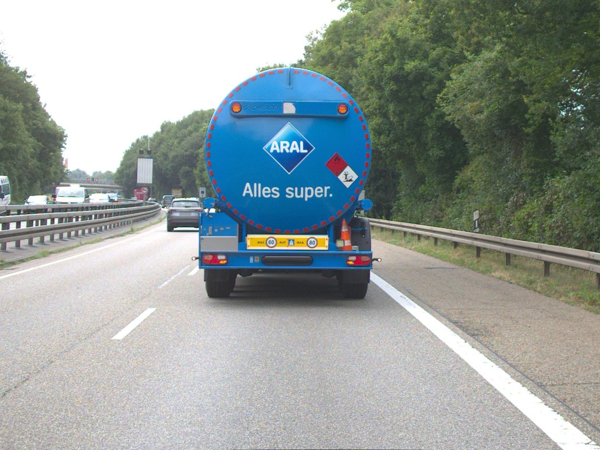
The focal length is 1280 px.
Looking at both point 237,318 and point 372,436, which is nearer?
point 372,436

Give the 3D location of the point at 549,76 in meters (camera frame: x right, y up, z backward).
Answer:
(6.96, 4.13, -35.76)

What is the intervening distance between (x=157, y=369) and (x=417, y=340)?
3665 mm

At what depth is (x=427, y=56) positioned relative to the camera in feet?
187

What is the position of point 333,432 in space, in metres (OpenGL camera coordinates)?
(0.22, -1.34, -8.34)

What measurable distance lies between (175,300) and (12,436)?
1041cm

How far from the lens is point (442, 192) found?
6156cm

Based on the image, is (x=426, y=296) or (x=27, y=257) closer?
(x=426, y=296)

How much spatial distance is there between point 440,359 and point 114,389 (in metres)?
3.57

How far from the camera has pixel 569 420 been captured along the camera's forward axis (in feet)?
29.5

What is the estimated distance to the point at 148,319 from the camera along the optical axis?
15949 millimetres

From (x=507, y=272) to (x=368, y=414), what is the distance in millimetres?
17377

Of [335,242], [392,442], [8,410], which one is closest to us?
[392,442]

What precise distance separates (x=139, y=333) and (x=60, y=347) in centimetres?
148

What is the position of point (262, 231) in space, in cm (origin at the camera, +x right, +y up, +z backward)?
(-53, -9, -1819)

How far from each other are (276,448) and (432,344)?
5926mm

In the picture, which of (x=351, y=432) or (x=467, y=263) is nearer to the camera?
(x=351, y=432)

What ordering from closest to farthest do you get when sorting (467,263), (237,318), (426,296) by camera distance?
(237,318) < (426,296) < (467,263)

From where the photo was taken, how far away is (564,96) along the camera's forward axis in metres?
35.8

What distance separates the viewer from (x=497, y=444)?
8.11 m

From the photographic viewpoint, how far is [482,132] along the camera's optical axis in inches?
1865

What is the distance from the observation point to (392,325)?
15.6 metres

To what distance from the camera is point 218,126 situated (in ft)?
57.9
